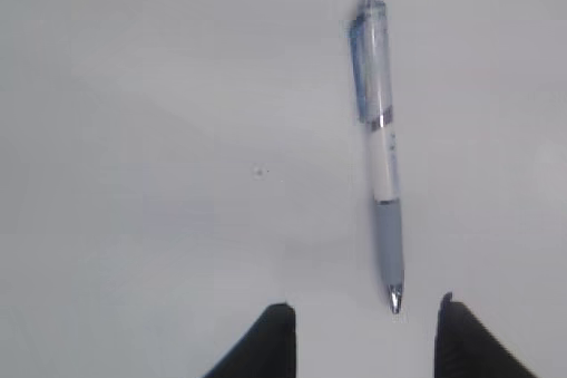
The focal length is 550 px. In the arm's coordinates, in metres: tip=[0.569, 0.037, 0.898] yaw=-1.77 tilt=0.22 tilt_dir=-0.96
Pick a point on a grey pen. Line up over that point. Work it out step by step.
Grey pen: at (368, 31)
Going straight down, the gripper lands at: (319, 209)
Error right in the picture ≈ 0.020 m
Error up in the picture ≈ 0.077 m
Picture right, in the arm's axes = (cos(yaw), sin(yaw)) = (cos(-1.77), sin(-1.77)) = (-0.198, -0.980)
Picture up, in the arm's axes = (-sin(yaw), cos(yaw)) = (0.980, -0.198)
Move = error right × picture right + error up × picture up = 0.020 × (-0.198, -0.980) + 0.077 × (0.980, -0.198) = (0.071, -0.035) m
Goal = tip + move = (0.569, 0.037) + (0.071, -0.035) = (0.640, 0.002) m
Distance to move = √(0.071² + (-0.035)²) = 0.079 m
Lined up to begin with (within 0.02 m)? 0.079 ≥ 0.02, so no
